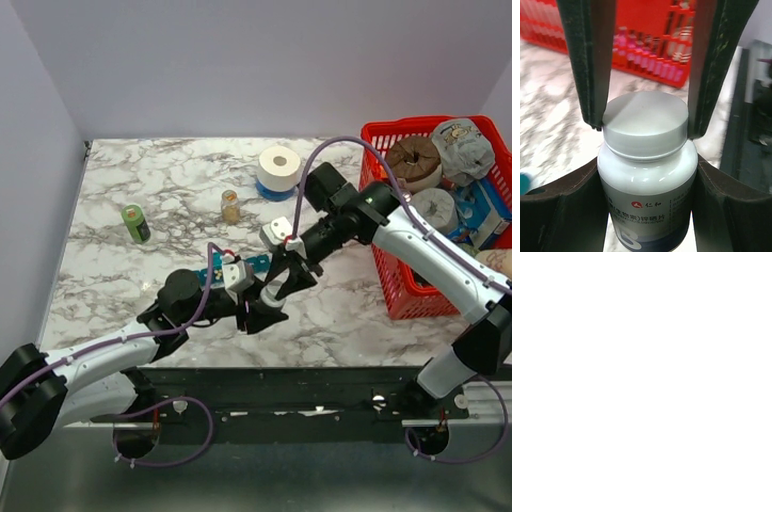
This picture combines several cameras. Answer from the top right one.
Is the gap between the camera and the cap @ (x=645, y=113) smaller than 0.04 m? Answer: No.
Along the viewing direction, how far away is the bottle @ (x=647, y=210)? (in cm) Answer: Around 9.1 cm.
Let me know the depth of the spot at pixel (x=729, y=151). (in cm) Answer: That's 36.4 cm.
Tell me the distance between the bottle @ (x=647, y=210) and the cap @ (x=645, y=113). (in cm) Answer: About 4.3 cm apart.
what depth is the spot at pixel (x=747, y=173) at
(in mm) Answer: Approximately 339 mm.
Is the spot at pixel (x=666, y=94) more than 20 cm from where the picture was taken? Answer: No.
